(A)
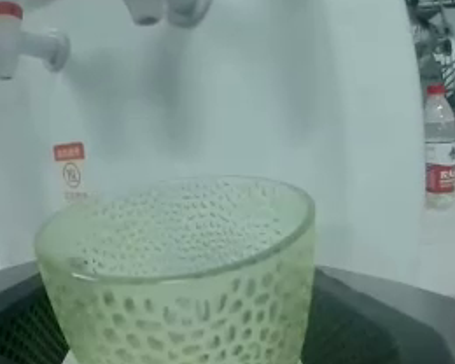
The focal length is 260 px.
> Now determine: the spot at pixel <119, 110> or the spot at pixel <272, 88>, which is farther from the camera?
the spot at pixel <119, 110>
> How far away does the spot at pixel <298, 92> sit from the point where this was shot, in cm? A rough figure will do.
approximately 12 cm
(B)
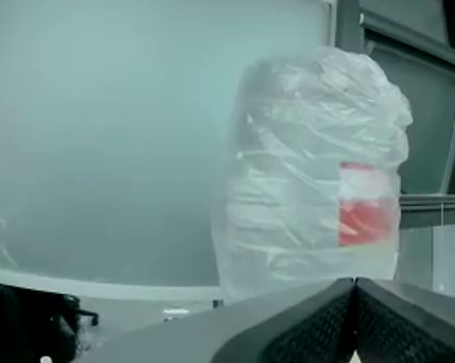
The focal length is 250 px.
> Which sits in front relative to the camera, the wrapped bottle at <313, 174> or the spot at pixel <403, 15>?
the wrapped bottle at <313, 174>
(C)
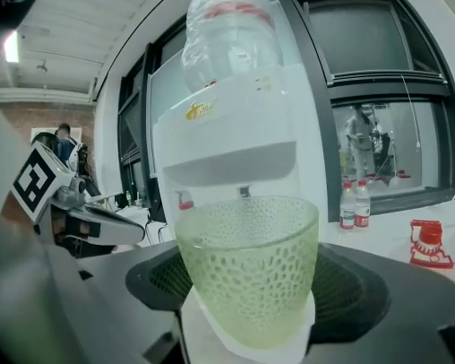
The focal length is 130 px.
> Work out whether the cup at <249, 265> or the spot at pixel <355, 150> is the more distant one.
the spot at pixel <355, 150>
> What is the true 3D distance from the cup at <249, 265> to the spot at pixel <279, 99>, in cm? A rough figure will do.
approximately 17 cm
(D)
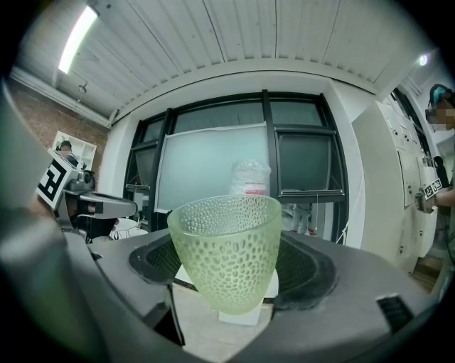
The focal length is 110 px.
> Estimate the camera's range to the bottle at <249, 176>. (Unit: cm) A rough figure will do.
approximately 63 cm
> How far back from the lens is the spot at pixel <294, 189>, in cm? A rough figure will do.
approximately 120 cm
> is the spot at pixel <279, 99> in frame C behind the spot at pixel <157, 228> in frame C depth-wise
no
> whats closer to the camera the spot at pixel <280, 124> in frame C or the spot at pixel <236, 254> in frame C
the spot at pixel <236, 254> in frame C
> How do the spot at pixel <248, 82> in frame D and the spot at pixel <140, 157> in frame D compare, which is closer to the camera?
the spot at pixel <248, 82> in frame D
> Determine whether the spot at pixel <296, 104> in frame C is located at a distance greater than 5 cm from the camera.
yes
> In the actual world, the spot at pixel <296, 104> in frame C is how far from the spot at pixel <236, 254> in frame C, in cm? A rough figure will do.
approximately 17 cm
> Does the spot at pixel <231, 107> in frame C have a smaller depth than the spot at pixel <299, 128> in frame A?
no
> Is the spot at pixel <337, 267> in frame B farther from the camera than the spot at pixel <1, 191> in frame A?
yes
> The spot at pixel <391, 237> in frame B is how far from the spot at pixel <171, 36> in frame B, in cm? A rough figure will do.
approximately 96 cm
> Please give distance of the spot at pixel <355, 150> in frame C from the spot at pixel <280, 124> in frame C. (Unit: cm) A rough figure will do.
approximately 78 cm
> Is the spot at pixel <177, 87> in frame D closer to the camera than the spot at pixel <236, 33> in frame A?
no
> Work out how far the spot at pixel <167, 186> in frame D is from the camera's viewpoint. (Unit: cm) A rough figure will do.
approximately 152 cm
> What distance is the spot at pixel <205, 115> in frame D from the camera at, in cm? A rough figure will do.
approximately 165 cm
